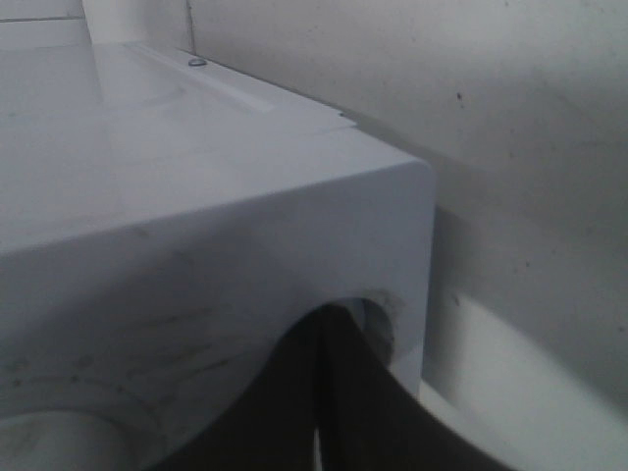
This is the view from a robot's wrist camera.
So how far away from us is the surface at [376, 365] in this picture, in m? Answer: 0.089
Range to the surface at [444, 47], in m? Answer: 0.125
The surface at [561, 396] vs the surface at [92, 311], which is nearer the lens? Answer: surface at [92, 311]
